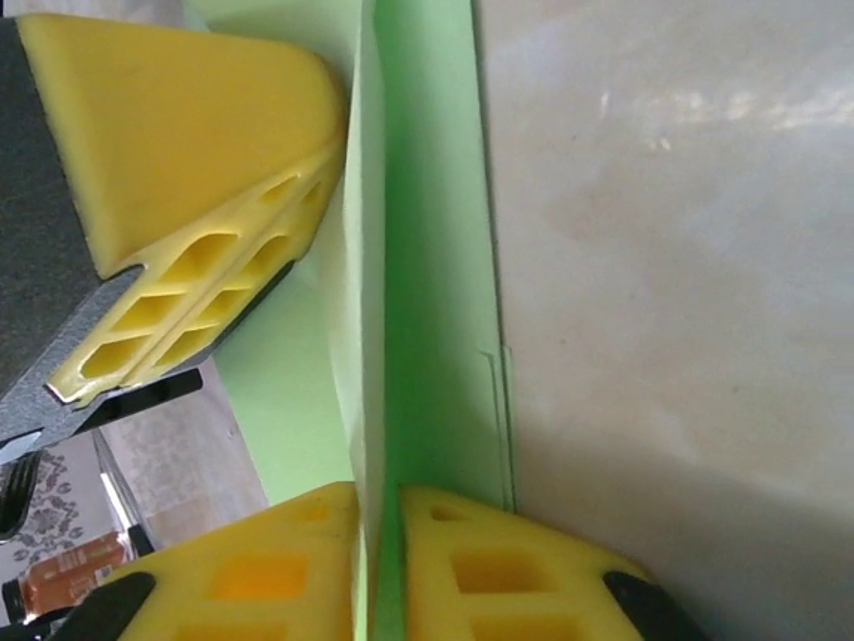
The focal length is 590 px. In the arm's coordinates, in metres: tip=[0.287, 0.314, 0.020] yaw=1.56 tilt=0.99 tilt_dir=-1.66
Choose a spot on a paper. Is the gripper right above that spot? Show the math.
Paper: at (414, 223)
Going straight down, the gripper lands at: (380, 510)
Gap right in the image ≈ -0.004 m
Gap up in the image ≈ 0.045 m
Image right, in the arm's axes = (cos(yaw), sin(yaw)) = (cos(1.56), sin(1.56)) = (0.011, 1.000)
Image up, in the arm's axes = (-sin(yaw), cos(yaw)) = (-1.000, 0.011)
Move = gap right × image right + gap up × image up = -0.004 × (0.011, 1.000) + 0.045 × (-1.000, 0.011) = (-0.045, -0.004) m
Goal = tip + move = (0.287, 0.314) + (-0.045, -0.004) = (0.242, 0.310) m
Length of the move = √((-0.045)² + (-0.004)²) = 0.045 m
Lined up (within 0.02 m)? 0.045 ≥ 0.02, so no
